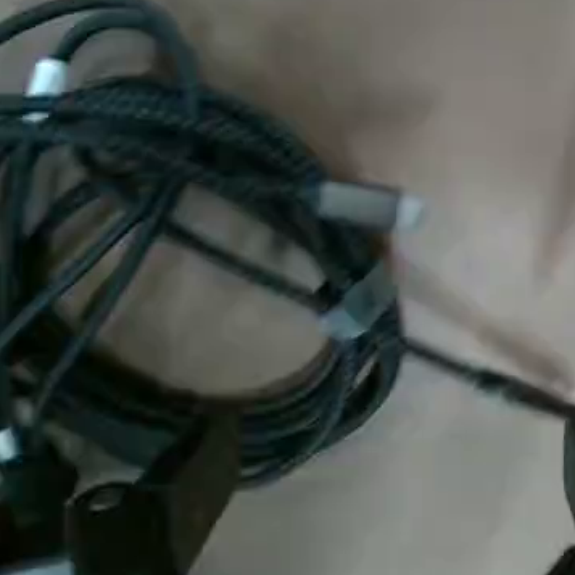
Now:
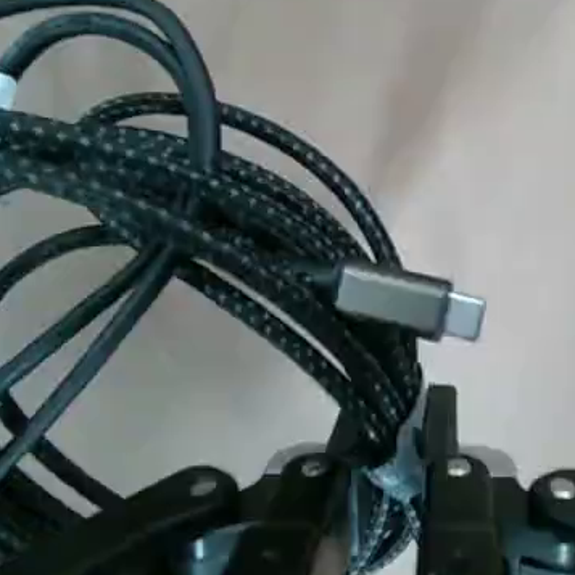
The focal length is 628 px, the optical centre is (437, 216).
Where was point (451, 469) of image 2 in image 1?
on the gripper
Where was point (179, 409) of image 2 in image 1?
hidden
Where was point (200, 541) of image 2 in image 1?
on the gripper
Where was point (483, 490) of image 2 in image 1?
on the gripper
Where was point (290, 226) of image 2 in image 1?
moved
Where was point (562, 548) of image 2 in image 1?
on the gripper
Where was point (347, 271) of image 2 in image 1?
moved
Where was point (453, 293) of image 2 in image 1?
moved
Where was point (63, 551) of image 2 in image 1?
on the gripper
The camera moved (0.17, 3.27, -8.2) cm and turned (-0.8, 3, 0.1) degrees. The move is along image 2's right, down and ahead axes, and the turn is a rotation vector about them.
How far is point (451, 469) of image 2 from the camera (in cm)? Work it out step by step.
Match in image 1: it moves with the camera, so can't triangulate
Depth by eye ≈ 10.8 cm
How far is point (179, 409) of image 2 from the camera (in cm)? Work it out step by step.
Match in image 1: hidden, so can't triangulate
Depth by eye ≈ 31.0 cm
